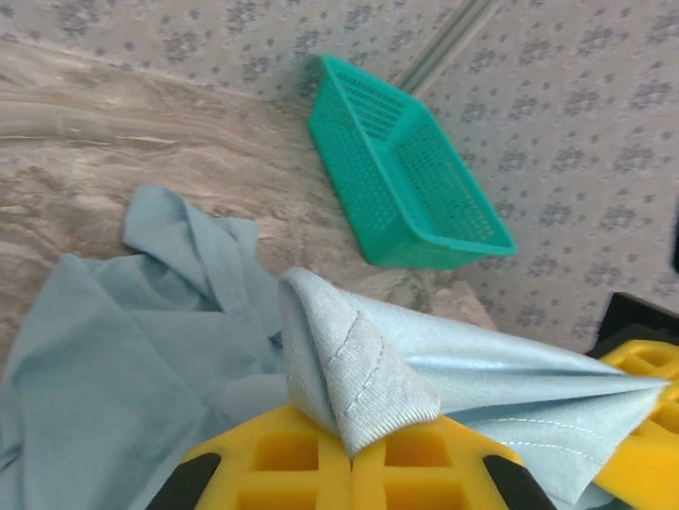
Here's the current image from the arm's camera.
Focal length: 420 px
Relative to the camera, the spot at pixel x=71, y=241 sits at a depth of 32.9 centimeters.
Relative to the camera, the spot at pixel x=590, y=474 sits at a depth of 11.4 centimeters.
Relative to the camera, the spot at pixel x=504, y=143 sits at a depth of 71.0 centimeters.
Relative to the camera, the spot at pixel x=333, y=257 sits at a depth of 52.1 centimeters.
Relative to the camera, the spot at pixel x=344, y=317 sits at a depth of 7.2 centimeters.
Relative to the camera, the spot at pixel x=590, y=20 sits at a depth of 61.2 centimeters.
